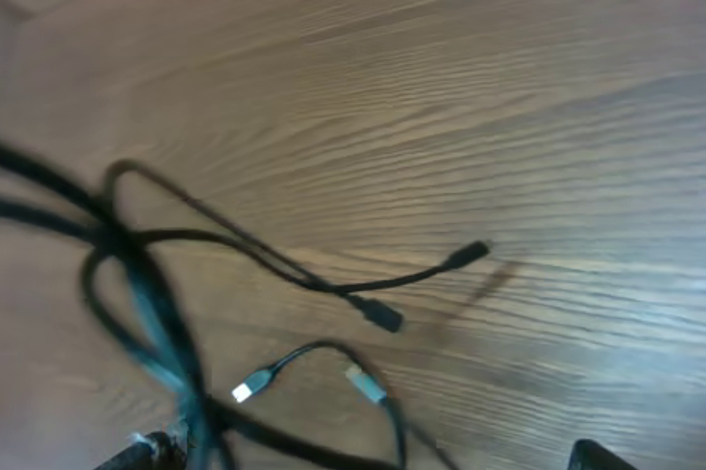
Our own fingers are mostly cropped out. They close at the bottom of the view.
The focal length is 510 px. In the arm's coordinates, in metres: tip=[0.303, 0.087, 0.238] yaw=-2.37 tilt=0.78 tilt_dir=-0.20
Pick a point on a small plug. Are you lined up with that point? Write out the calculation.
Small plug: at (256, 382)
Spot straight below the gripper: (581, 403)
Gap right in the picture ≈ -0.270 m
Gap up in the picture ≈ 0.008 m
Picture right, in the arm's axes = (cos(yaw), sin(yaw)) = (cos(-2.37), sin(-2.37)) = (-0.717, -0.697)
Picture up, in the arm's axes = (-sin(yaw), cos(yaw)) = (0.697, -0.717)
Move = gap right * picture right + gap up * picture up = -0.270 * (-0.717, -0.697) + 0.008 * (0.697, -0.717) = (0.199, 0.182) m
New position = tip + move = (0.303, 0.087) + (0.199, 0.182) = (0.502, 0.269) m
Distance to move = sqrt(0.199^2 + 0.182^2) = 0.270 m
Lined up (within 0.02 m)? 0.270 >= 0.02, so no
